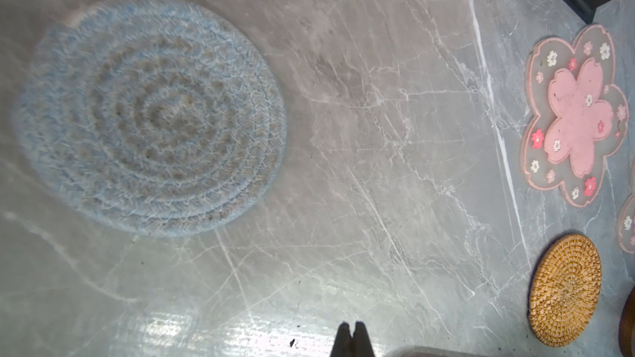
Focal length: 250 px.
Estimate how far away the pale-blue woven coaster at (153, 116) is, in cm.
11.3
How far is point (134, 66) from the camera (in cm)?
11.7
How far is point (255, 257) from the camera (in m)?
0.148
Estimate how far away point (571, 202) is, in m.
0.244
